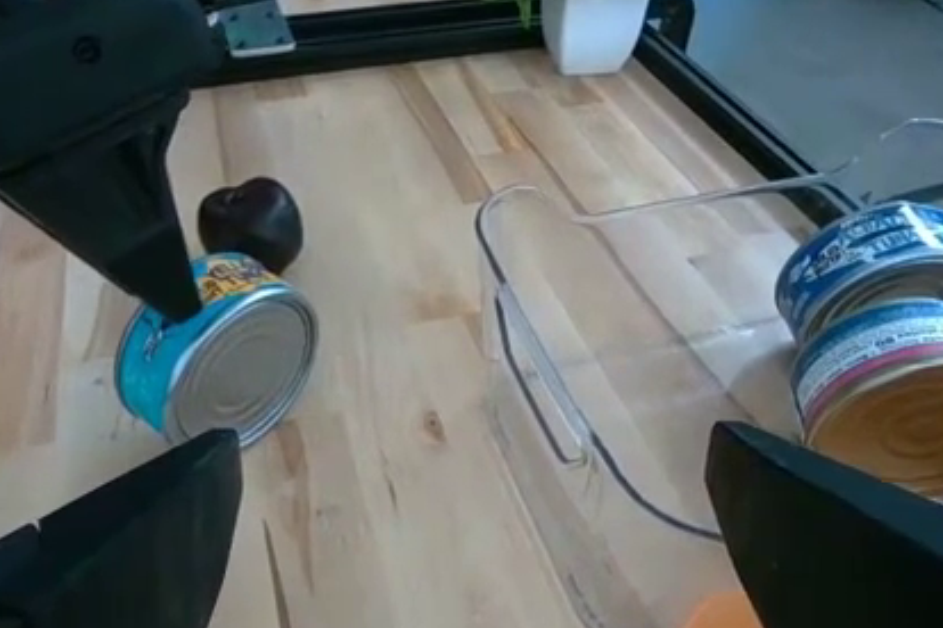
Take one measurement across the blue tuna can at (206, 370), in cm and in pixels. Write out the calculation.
Physical size ≈ 7.6 cm
Edge pixels: (162, 432), (275, 275)
Size in the image = √((275 − 162)² + (432 − 275)²) = 193 px
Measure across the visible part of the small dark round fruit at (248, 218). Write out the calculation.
Physical size ≈ 5.5 cm
Edge pixels: (203, 203), (302, 236)
Size in the image = √((302 − 203)² + (236 − 203)²) = 104 px
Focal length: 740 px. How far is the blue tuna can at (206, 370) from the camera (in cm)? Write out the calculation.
Depth = focal length × physical size / size in the image = 740 × 7.6 / 193 = 29.1 cm
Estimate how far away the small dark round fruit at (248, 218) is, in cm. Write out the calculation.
Depth = focal length × physical size / size in the image = 740 × 5.5 / 104 = 39.1 cm
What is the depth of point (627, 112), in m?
0.560
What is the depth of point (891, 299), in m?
0.317
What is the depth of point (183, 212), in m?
0.465
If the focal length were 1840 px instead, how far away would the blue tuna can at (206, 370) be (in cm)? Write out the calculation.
Depth = focal length × physical size / size in the image = 1840 × 7.6 / 193 = 72.5 cm
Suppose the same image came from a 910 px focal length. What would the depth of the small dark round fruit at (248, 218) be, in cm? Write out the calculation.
Depth = focal length × physical size / size in the image = 910 × 5.5 / 104 = 48.1 cm
